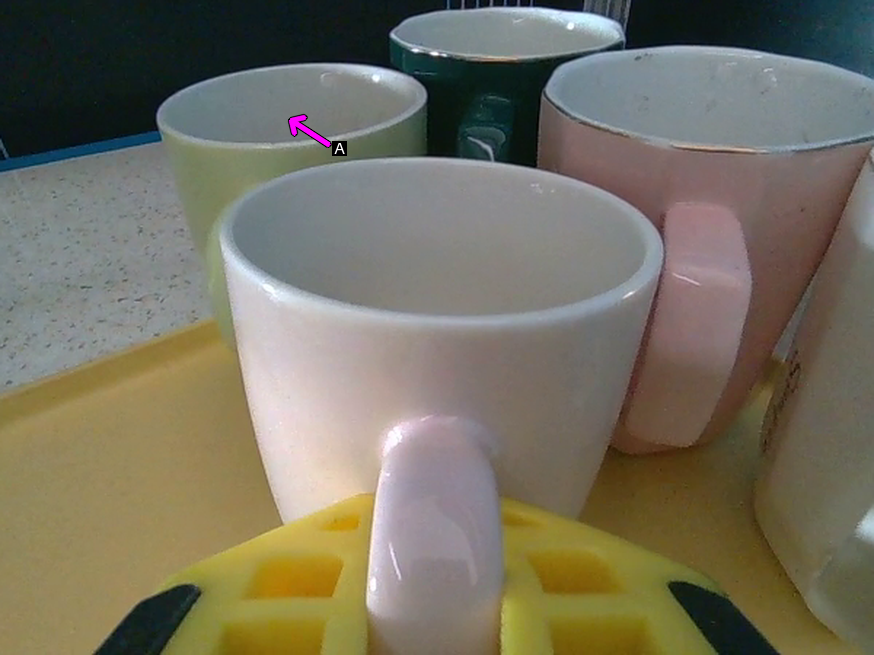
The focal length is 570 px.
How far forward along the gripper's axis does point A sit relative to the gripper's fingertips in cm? Around 14.6 cm.
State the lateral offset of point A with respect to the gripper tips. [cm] Left 4.9 cm.
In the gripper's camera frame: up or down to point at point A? Up.
